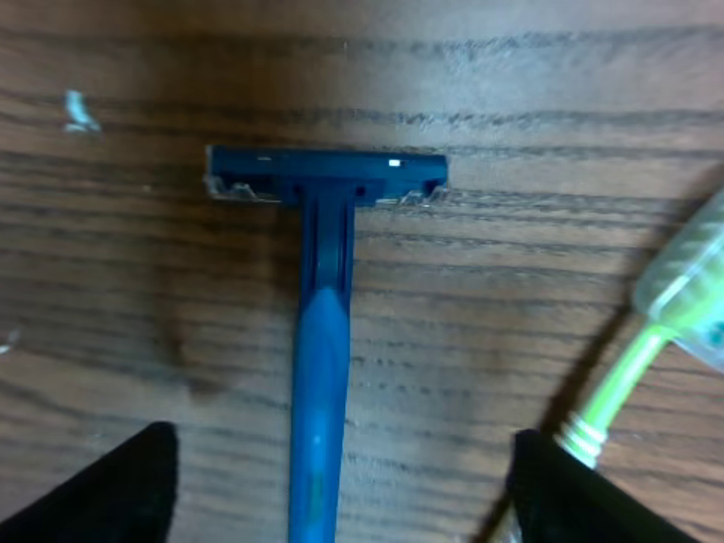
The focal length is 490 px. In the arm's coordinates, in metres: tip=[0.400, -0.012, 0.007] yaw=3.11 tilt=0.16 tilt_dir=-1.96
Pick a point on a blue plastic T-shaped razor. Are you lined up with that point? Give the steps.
Blue plastic T-shaped razor: at (325, 303)
Where the gripper would land: (343, 445)
Error right in the image ~ -0.003 m
Error up in the image ~ 0.031 m
Image right, in the arm's axes = (cos(yaw), sin(yaw)) = (cos(3.11), sin(3.11)) = (-1.000, 0.032)
Image up, in the arm's axes = (-sin(yaw), cos(yaw)) = (-0.032, -1.000)
Move = error right * image right + error up * image up = -0.003 * (-1.000, 0.032) + 0.031 * (-0.032, -1.000) = (0.002, -0.031) m
Target = tip + move = (0.400, -0.012) + (0.002, -0.031) = (0.402, -0.043) m
Length of the move = sqrt(0.002**2 + (-0.031)**2) = 0.031 m
Lined up (within 0.02 m)? 0.031 >= 0.02, so no
